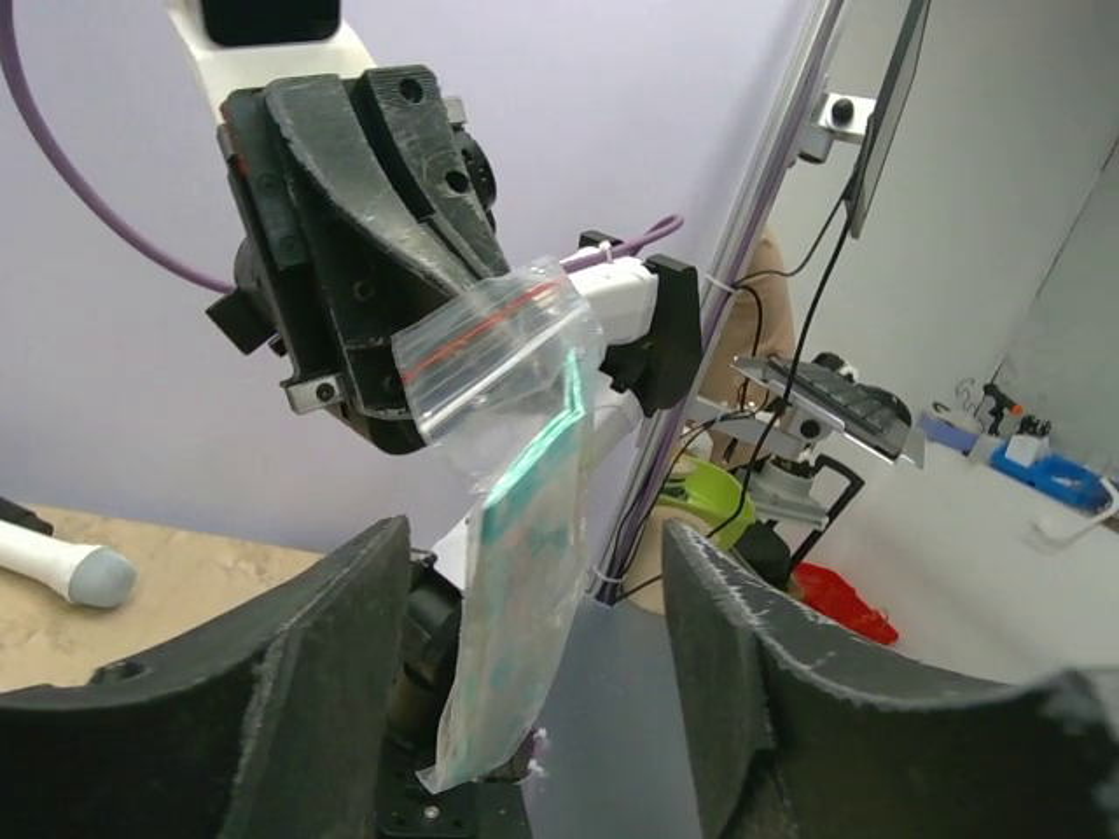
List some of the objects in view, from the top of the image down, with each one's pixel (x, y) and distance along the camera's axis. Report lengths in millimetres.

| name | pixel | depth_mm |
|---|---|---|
| monitor | [892, 97] | 592 |
| black keyboard | [880, 420] | 678 |
| blue plastic tray | [1055, 476] | 2427 |
| green bowl | [708, 492] | 1120 |
| white microphone | [81, 574] | 546 |
| red plastic bag | [826, 591] | 2951 |

